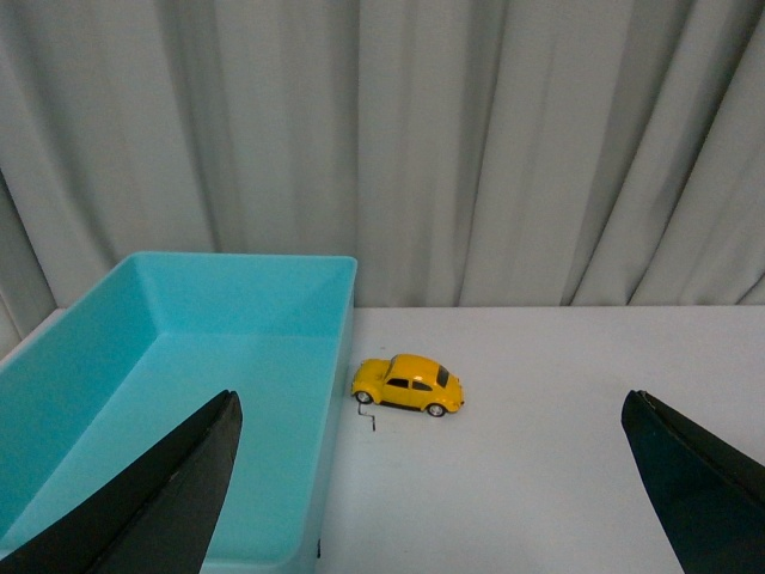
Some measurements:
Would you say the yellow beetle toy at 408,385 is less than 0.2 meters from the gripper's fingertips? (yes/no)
No
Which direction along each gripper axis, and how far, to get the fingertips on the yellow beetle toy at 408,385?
0.015 meters right, then 0.219 meters down, then 0.256 meters forward
